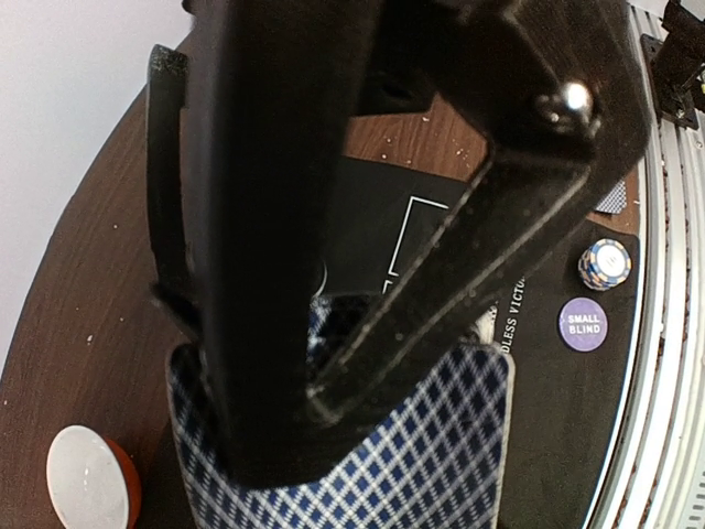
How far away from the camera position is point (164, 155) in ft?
0.306

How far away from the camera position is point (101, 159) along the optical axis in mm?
429

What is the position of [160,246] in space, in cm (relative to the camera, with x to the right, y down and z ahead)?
(-6.0, -0.8, 9.7)

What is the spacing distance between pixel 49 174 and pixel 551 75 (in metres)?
0.580

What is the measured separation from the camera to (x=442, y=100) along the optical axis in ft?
1.233

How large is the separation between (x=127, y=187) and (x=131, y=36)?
26.4 cm

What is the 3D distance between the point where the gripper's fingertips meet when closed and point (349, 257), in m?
0.239

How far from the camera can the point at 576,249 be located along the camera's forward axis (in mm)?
300

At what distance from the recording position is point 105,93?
1.360 feet

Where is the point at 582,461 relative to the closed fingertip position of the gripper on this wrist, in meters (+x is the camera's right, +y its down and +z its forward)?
(0.178, 0.100, 0.147)

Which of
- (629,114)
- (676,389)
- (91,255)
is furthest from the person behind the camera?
(91,255)

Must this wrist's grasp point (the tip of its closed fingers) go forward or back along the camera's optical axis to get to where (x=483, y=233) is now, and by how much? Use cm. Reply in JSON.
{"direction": "back", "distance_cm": 4.7}

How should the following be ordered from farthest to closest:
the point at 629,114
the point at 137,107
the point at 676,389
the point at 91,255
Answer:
the point at 137,107 → the point at 91,255 → the point at 676,389 → the point at 629,114

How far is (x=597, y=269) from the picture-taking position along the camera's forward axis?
0.264 metres

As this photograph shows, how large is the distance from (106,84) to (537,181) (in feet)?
2.002

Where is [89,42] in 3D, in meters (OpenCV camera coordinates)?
(-0.388, -0.329, 0.355)

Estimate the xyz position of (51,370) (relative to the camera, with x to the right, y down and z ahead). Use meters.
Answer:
(-0.379, 0.117, 0.329)

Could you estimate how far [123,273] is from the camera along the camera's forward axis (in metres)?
0.356

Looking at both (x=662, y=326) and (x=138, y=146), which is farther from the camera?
(x=138, y=146)

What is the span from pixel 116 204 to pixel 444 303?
0.483m

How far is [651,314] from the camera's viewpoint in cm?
27.5

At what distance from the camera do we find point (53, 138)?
36.2 centimetres

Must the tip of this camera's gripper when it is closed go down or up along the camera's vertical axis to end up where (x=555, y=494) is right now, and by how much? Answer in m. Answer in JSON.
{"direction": "down", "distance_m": 0.125}

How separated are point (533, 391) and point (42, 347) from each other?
549 millimetres

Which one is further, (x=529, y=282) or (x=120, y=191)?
(x=120, y=191)

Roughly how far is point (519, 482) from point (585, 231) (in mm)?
230
